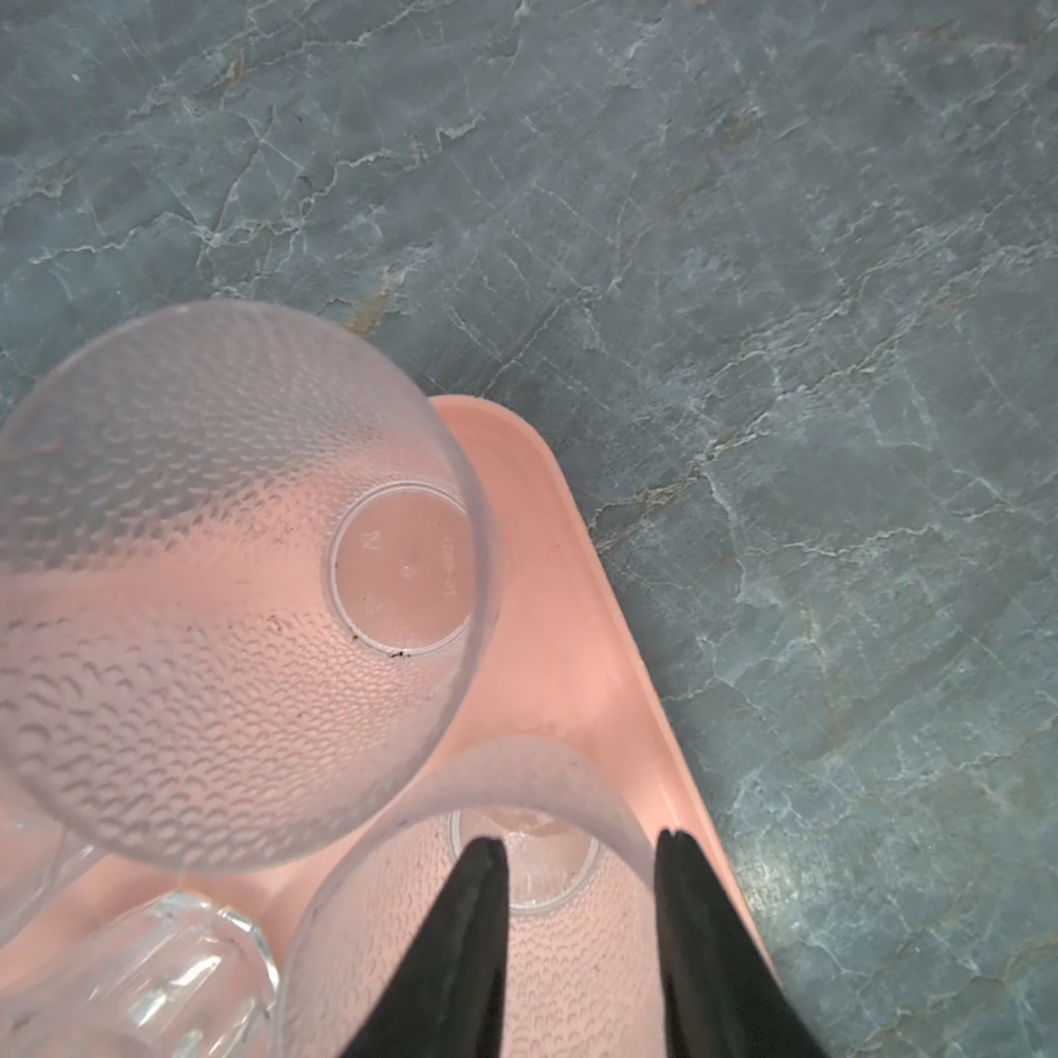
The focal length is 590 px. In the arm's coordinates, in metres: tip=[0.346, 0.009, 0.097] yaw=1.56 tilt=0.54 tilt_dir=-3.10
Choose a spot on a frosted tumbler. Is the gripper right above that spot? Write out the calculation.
Frosted tumbler: at (593, 960)
Where the gripper would land: (580, 724)
Offset right in the picture ≈ 0.004 m
Offset up in the picture ≈ -0.061 m
Picture right, in the arm's axes = (cos(yaw), sin(yaw)) = (cos(1.56), sin(1.56)) = (0.011, 1.000)
Picture up, in the arm's axes = (-sin(yaw), cos(yaw)) = (-1.000, 0.011)
Move = offset right × picture right + offset up × picture up = 0.004 × (0.011, 1.000) + (-0.061) × (-1.000, 0.011) = (0.061, 0.003) m
Target = tip + move = (0.346, 0.009) + (0.061, 0.003) = (0.407, 0.012) m
Length of the move = √(0.061² + 0.003²) = 0.061 m
Lined up (within 0.02 m)? 0.061 ≥ 0.02, so no
